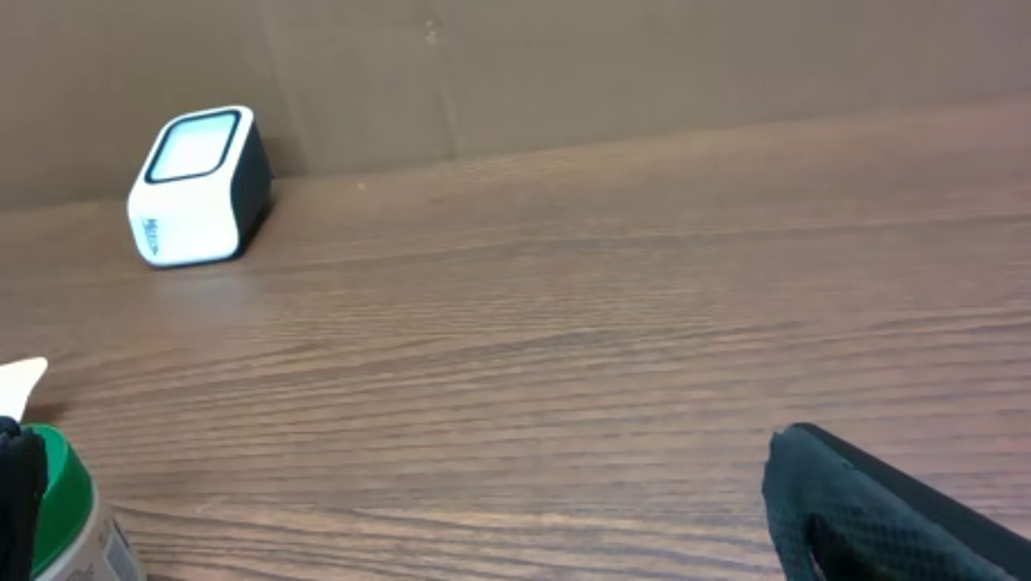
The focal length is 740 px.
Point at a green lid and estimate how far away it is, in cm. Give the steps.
Position in the image: (66, 507)
Endpoints: (59, 432), (61, 552)
Span in the image = √((61 − 59)² + (552 − 432)²) = 120 px
Actual span ≈ 4.4 cm
Depth = focal length × actual span / span in the image = 740 × 4.4 / 120 = 27.1 cm
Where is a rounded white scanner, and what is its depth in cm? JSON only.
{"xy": [202, 188], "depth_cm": 56.5}
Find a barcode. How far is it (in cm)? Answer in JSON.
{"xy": [120, 561], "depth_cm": 28.9}
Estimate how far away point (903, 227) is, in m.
0.421
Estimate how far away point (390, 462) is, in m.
0.350
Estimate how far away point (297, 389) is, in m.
0.416
